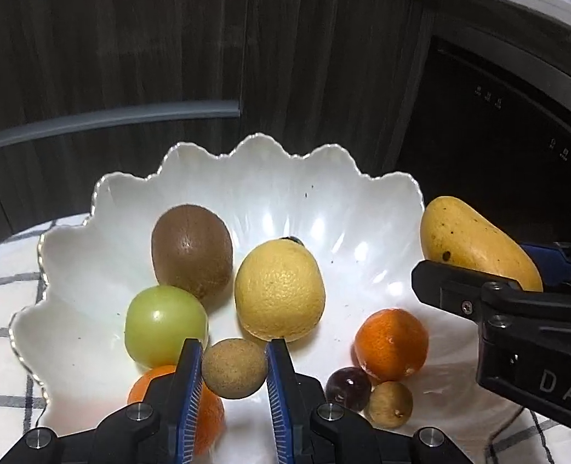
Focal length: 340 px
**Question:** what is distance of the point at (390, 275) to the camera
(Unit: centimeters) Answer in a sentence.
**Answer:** Looking through the camera, the point at (390, 275) is about 24.8cm away.

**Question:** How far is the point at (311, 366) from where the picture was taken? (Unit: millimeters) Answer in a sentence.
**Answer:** From the lens, the point at (311, 366) is about 195mm away.

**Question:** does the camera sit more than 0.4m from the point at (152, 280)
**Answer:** No.

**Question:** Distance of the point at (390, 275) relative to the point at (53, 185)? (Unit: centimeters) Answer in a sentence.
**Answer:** The point at (390, 275) lies at a distance from the point at (53, 185) of about 71.7cm.

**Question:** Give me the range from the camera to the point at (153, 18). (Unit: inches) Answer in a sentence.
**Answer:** Along the camera's viewing axis, the point at (153, 18) is 19.1in out.

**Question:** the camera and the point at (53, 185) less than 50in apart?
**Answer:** Yes.

